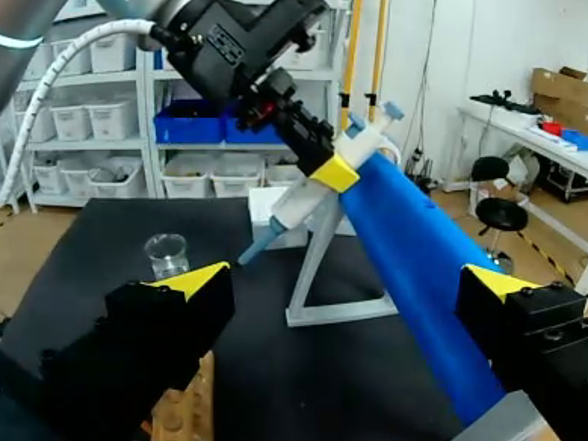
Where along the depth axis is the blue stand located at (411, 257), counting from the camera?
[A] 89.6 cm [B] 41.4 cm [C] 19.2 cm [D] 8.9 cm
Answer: C
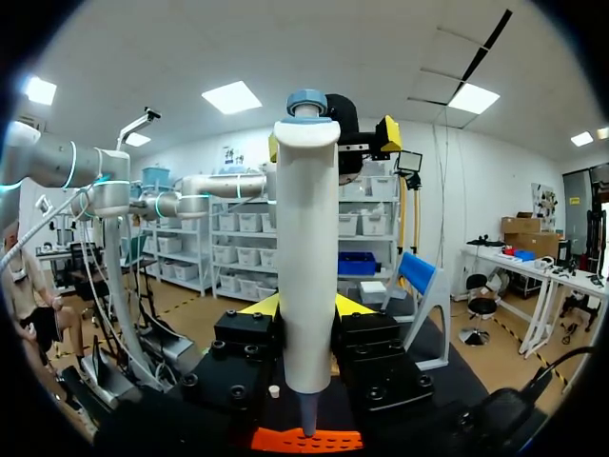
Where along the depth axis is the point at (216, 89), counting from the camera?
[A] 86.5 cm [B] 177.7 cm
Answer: B
